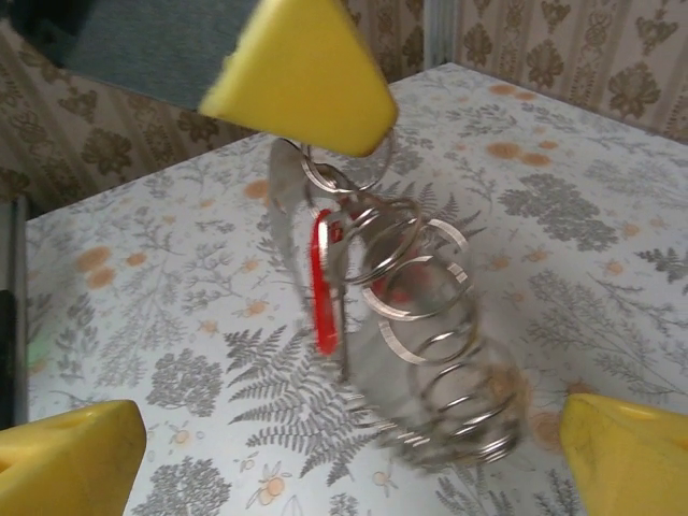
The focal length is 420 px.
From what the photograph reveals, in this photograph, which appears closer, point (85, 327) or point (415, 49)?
point (85, 327)

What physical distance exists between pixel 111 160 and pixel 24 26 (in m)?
0.608

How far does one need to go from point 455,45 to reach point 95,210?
67.2 centimetres

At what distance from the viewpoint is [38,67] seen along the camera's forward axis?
0.515 metres

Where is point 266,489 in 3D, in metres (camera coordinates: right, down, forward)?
(-0.052, 0.148, 0.266)

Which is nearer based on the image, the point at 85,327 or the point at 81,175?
the point at 85,327

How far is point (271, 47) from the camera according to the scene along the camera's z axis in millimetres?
79

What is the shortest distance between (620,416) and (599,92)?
64.8cm

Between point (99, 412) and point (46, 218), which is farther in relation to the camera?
point (46, 218)

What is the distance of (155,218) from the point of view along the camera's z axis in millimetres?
503

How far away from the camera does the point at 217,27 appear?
3.10 inches

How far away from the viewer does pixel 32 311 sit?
411mm

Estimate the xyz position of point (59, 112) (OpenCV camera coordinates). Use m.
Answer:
(-0.382, -0.193, 0.551)

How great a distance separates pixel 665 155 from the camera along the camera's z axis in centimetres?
47.1

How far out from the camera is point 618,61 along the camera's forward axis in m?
0.545

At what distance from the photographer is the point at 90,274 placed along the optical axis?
442 mm

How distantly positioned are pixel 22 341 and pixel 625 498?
46.7cm
